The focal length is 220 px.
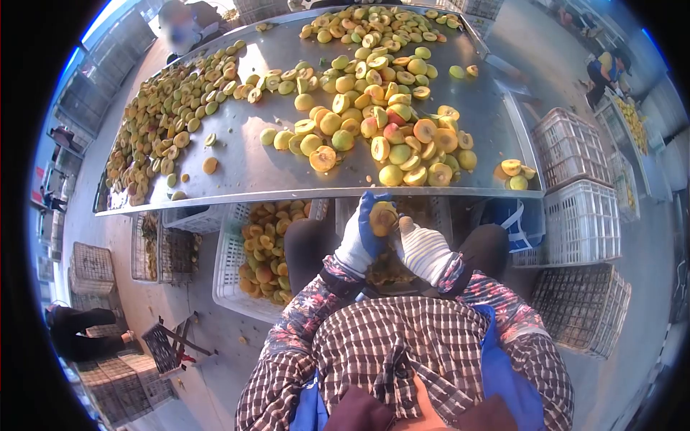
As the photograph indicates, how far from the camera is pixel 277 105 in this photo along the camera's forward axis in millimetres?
637

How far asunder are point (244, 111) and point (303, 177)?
1.296 feet

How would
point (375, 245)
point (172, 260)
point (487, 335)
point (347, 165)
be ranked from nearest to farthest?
point (487, 335)
point (375, 245)
point (347, 165)
point (172, 260)

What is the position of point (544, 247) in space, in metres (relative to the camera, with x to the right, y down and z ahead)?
(0.729, 0.100, 0.677)

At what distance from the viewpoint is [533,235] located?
0.662m

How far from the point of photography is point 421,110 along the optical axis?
596mm

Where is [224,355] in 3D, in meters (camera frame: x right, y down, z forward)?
(-0.763, 0.715, 0.839)

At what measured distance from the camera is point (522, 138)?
0.565 meters

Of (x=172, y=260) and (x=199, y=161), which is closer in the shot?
(x=199, y=161)

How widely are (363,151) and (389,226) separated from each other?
0.867 feet

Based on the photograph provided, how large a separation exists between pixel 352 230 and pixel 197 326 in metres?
1.165

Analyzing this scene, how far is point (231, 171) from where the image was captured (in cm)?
57.8

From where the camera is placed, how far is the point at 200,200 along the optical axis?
0.532 metres

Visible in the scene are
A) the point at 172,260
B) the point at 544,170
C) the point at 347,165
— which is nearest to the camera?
the point at 347,165

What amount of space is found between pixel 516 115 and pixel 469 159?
1.024ft

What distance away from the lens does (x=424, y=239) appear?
1.245 feet

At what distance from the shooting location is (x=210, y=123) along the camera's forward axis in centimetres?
63.3

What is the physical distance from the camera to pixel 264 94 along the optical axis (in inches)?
25.49

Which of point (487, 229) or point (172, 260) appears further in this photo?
point (172, 260)

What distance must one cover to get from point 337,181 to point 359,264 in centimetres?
25.8

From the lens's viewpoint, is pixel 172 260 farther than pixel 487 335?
Yes

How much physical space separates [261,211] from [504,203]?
95.5cm

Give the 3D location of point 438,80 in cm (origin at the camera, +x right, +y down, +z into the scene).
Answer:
(26.6, -51.8, 65.1)
